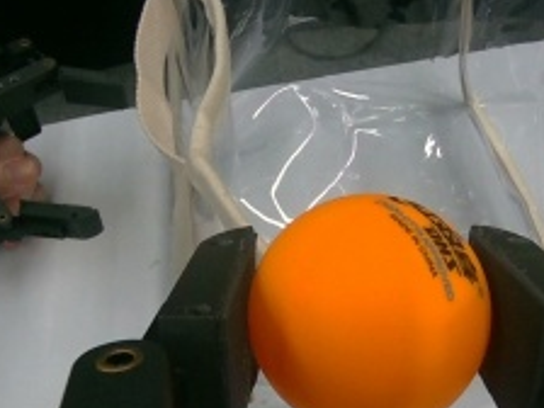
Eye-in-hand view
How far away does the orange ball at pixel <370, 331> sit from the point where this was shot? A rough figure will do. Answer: Around 0.08 metres.
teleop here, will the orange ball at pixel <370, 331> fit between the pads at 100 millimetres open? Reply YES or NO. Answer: YES
